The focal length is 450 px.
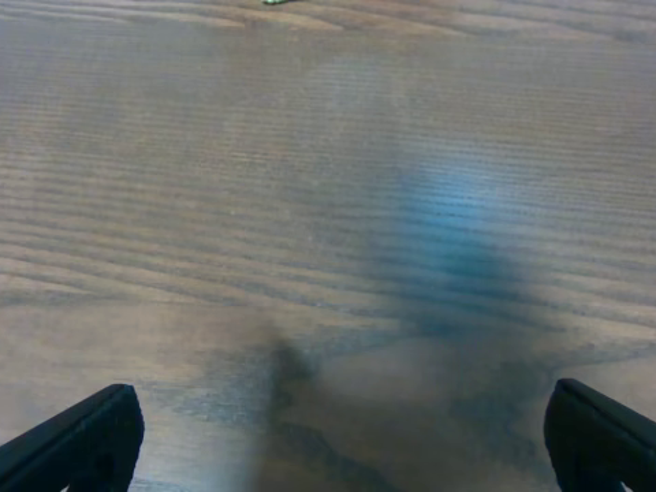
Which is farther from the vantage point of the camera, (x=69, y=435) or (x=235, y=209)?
(x=235, y=209)

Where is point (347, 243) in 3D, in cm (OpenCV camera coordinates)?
(0.9, -0.1, 20.1)

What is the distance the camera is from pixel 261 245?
20.2cm

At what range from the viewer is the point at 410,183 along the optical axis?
0.701ft

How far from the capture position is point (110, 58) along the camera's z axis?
265 mm

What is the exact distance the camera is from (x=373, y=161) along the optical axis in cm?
22.1

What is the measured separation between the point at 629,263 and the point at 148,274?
211mm

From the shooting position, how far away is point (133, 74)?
258mm

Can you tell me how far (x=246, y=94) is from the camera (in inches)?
9.69

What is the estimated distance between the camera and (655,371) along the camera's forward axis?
0.17 m

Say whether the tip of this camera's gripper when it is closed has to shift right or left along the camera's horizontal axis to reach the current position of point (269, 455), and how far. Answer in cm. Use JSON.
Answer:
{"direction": "left", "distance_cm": 2.2}

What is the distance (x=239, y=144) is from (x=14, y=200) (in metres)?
0.12

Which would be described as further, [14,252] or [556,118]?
[556,118]

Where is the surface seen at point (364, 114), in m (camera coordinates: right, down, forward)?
(0.019, -0.070, 0.236)

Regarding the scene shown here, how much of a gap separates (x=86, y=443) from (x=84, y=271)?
141 millimetres

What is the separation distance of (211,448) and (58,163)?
0.17 m

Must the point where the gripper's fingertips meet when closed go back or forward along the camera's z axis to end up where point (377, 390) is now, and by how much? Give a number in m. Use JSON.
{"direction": "forward", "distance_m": 0.076}

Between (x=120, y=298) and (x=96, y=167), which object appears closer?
(x=120, y=298)

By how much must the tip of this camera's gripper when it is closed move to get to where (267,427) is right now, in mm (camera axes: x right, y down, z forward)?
(-24, 34, 72)

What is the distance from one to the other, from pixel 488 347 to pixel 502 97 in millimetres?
138

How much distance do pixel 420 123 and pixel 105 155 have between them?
0.16 m

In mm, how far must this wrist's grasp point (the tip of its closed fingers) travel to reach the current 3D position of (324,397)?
79

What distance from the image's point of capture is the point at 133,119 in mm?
242

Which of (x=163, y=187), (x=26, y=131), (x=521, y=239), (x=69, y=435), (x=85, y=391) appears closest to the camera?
(x=69, y=435)

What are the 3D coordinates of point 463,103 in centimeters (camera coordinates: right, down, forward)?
(7.3, -7.6, 23.6)

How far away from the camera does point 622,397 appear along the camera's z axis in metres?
0.16

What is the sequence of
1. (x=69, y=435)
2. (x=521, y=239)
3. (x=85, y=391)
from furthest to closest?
(x=521, y=239) → (x=85, y=391) → (x=69, y=435)
